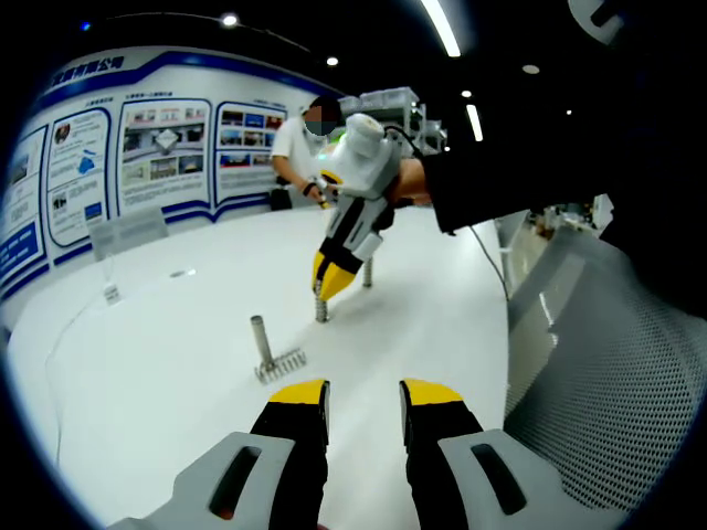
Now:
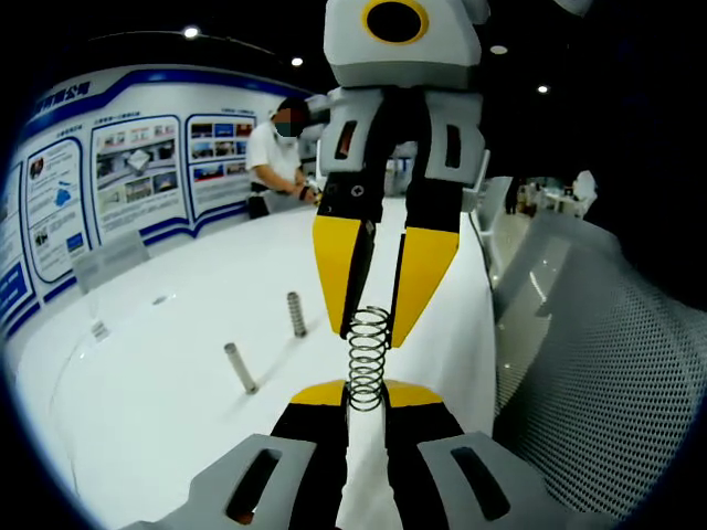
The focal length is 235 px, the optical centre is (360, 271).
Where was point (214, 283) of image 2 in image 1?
[236, 264]
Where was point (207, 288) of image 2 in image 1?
[227, 268]
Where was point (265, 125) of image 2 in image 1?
[295, 120]
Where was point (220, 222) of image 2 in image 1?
[241, 210]
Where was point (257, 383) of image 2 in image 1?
[276, 361]
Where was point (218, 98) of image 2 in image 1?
[251, 89]
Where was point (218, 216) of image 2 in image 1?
[240, 204]
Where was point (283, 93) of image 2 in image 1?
[316, 91]
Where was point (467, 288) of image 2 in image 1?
[485, 295]
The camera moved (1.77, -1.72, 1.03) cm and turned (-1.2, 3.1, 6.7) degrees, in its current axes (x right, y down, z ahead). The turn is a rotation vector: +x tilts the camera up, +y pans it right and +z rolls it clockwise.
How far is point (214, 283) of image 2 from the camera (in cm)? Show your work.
In image 1: (236, 264)
Lens distortion: too large to triangulate
Depth by eye: about 44.3 cm
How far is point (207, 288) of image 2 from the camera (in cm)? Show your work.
In image 1: (227, 268)
Lens distortion: too large to triangulate
Depth by eye: about 41.8 cm
